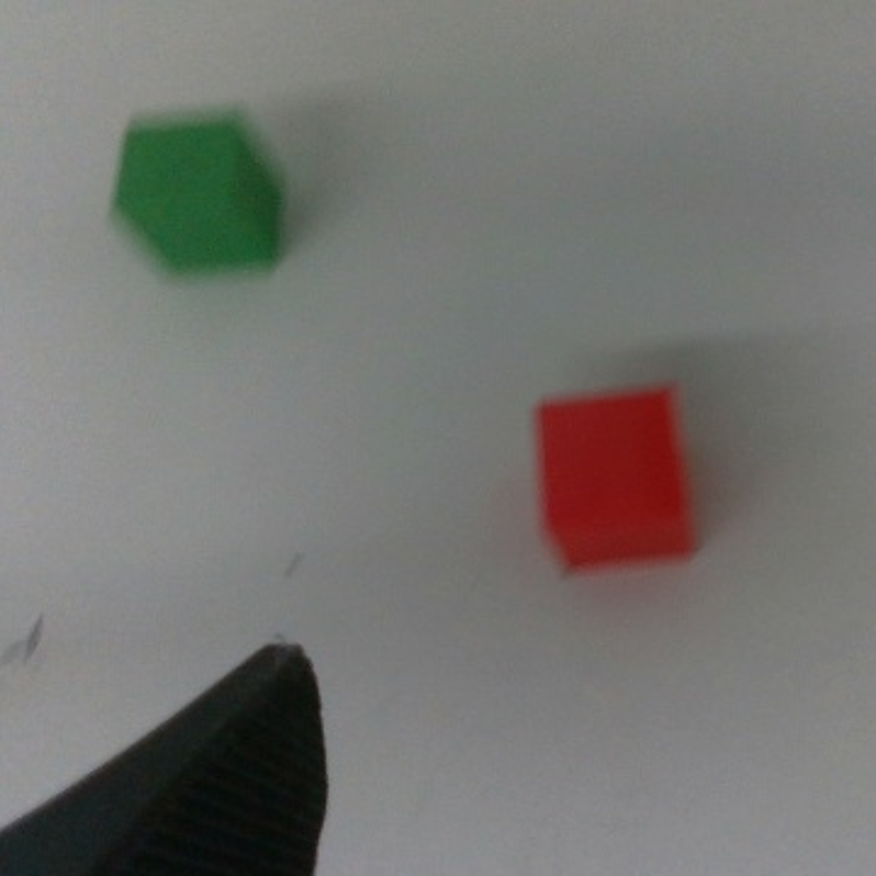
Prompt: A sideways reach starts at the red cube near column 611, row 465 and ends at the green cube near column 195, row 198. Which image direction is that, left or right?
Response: Left.

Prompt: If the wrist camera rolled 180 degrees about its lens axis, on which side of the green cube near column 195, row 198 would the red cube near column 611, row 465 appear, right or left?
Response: Left.

